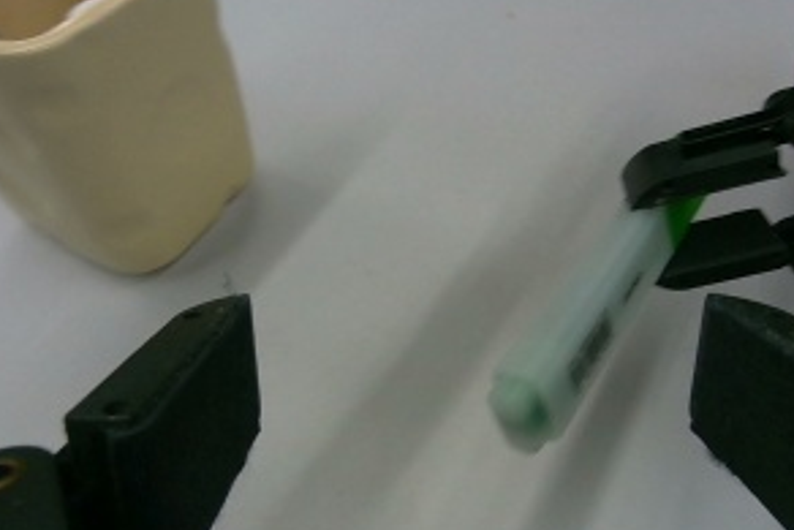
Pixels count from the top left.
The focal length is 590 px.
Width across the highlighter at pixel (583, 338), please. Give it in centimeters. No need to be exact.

roughly 2 centimeters

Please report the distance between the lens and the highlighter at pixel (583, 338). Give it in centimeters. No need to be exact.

roughly 15 centimeters

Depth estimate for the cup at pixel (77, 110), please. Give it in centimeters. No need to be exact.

roughly 17 centimeters

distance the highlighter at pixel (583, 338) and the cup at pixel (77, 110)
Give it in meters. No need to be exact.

roughly 0.16 meters

